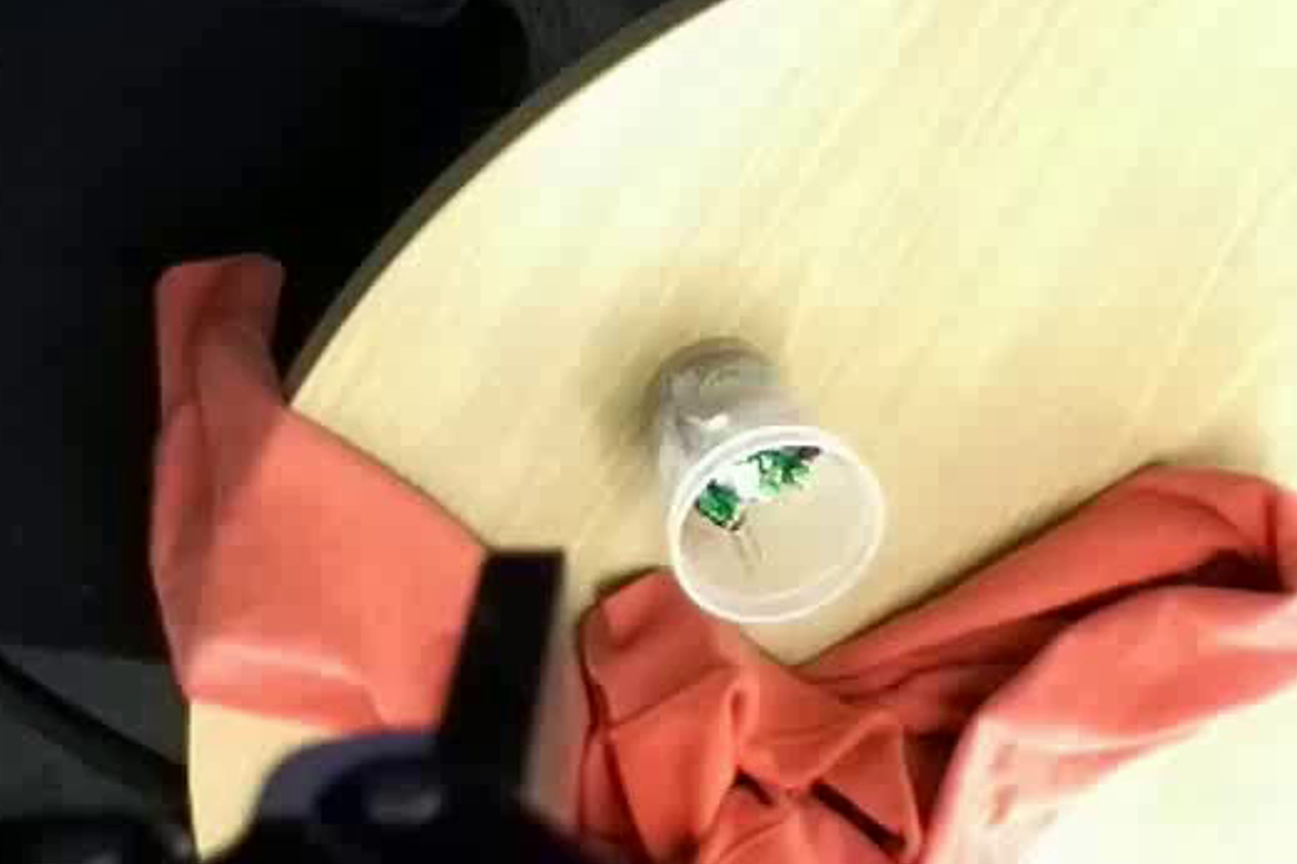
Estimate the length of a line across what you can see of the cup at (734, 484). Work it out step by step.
Real size: about 12.1 cm
Endpoints: (651, 396), (837, 593)
Apparent size = sqrt((837 - 651)^2 + (593 - 396)^2) = 271 px
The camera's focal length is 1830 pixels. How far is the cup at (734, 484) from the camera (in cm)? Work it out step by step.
Depth = focal length * real size / apparent size = 1830 * 12.1 / 271 = 81.7 cm
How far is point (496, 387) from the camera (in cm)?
82.9
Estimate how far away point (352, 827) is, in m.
0.11
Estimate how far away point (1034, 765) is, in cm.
93.7
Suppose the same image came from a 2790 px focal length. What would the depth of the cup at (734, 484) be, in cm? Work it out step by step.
Depth = focal length * real size / apparent size = 2790 * 12.1 / 271 = 124.6 cm
